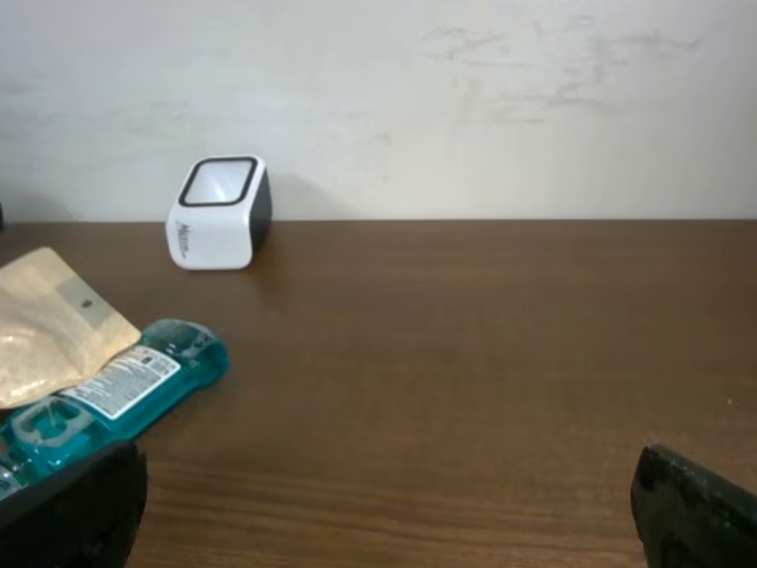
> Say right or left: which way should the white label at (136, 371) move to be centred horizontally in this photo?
right
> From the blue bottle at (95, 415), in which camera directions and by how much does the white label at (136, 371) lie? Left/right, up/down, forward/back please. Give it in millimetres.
right 9 millimeters / up 21 millimeters / forward 32 millimeters
